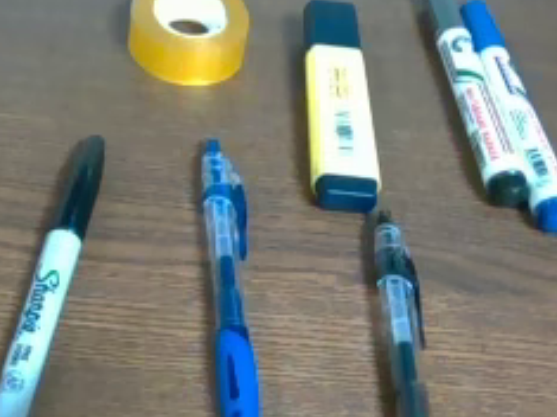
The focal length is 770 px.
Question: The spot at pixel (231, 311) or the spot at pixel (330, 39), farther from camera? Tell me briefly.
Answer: the spot at pixel (330, 39)

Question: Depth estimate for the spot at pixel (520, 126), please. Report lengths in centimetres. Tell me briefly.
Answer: Somewhere near 33.1 cm.

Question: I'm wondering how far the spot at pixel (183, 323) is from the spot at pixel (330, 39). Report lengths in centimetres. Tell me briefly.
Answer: That's roughly 15.6 cm.

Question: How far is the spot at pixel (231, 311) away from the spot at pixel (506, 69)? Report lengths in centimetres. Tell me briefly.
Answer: About 18.2 cm apart.

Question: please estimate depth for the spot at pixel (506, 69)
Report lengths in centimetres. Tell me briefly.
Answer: Its depth is about 35.6 cm.

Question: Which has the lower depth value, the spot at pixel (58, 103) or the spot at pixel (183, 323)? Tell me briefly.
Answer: I'd say the spot at pixel (183, 323).

